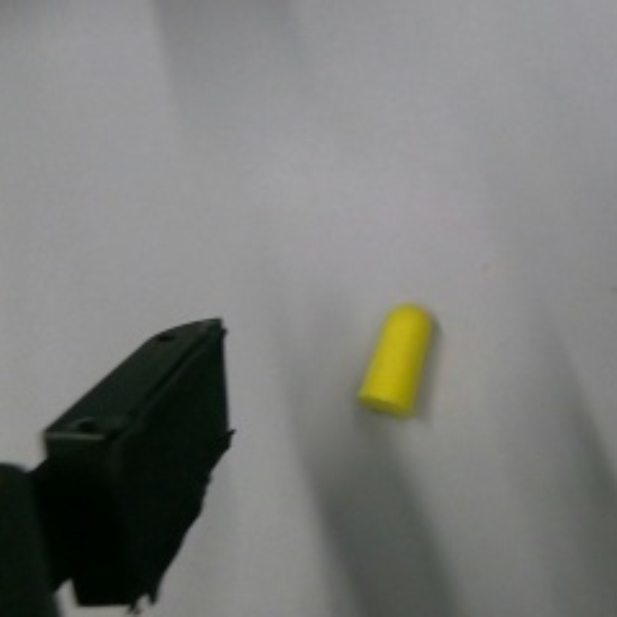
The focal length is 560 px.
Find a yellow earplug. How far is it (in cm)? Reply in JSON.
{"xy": [392, 381], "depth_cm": 12.0}
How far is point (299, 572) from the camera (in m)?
0.120
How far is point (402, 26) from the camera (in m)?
0.165
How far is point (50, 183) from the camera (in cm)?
16.1
